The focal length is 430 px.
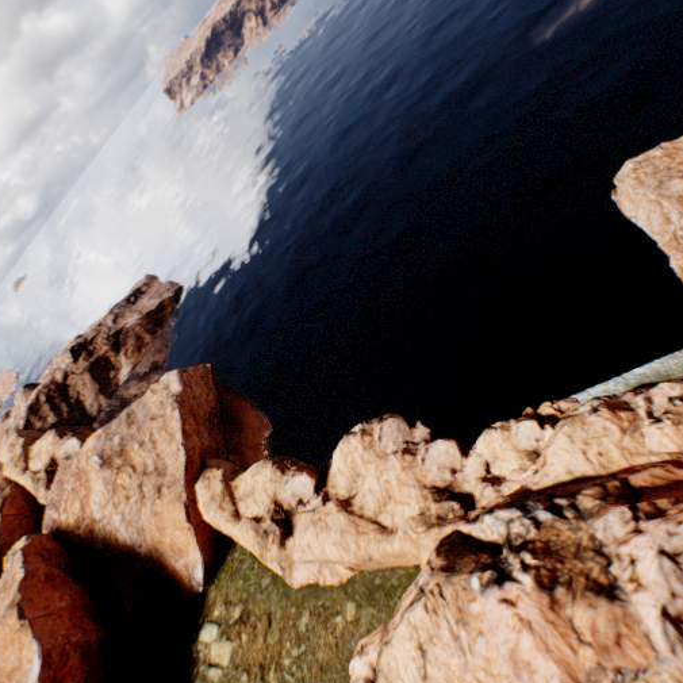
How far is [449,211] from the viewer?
44261 millimetres

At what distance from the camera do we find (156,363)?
69.9 meters

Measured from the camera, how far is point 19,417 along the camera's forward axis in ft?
235

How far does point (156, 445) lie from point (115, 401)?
33.9 m

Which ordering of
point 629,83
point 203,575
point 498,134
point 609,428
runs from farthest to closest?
point 498,134
point 629,83
point 203,575
point 609,428

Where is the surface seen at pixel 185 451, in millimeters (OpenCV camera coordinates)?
(-15189, 10563, 40622)

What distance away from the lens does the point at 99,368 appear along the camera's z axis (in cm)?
7294

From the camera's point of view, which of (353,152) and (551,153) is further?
(353,152)

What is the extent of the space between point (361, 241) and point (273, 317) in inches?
566

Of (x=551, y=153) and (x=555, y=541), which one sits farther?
(x=551, y=153)

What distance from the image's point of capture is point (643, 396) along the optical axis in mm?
22964

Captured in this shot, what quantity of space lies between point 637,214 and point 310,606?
34679 mm

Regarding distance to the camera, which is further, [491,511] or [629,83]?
[629,83]

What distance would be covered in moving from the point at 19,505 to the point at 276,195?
61.6 metres

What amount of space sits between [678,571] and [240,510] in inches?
1133

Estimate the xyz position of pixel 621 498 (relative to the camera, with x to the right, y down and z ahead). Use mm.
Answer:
(11249, 6377, 18684)

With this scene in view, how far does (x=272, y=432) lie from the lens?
43.7 meters

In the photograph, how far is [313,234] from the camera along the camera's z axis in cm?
5886

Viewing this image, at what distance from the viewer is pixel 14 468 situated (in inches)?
2399

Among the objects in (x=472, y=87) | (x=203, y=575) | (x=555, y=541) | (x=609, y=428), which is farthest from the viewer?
(x=472, y=87)

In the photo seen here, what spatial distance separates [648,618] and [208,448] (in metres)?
36.8

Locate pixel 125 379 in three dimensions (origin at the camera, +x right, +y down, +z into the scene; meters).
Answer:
(-39.12, 6.77, 74.55)

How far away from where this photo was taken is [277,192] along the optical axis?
2898 inches
